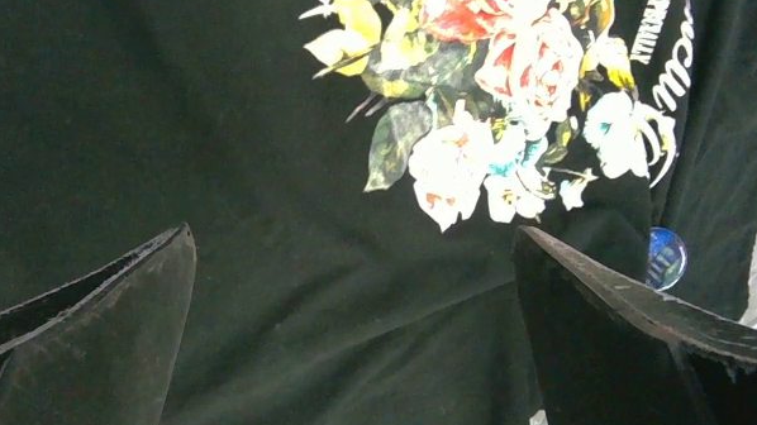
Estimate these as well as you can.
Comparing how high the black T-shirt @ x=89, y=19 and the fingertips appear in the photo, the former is higher.
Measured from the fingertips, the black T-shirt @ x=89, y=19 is 11.3 cm away.
